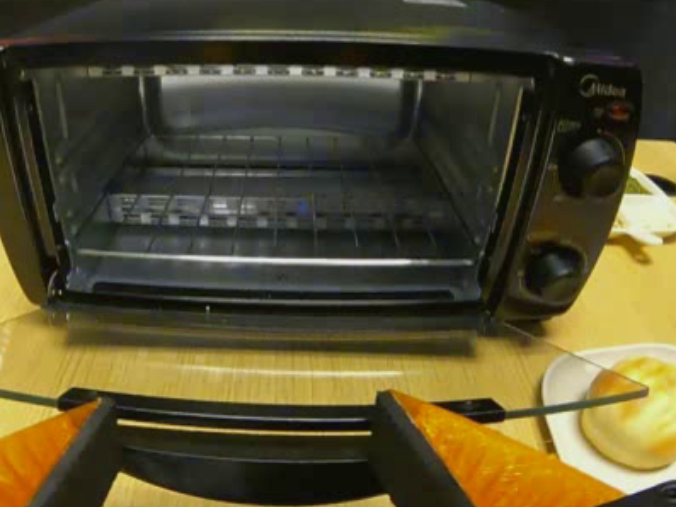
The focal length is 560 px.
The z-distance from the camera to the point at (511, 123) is 25 centimeters.
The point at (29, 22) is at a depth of 50 centimeters.
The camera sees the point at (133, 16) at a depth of 25 centimeters.
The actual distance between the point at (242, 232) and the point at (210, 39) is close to 15 centimeters.
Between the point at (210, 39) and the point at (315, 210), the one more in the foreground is the point at (210, 39).
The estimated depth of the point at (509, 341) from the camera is 32 centimeters.
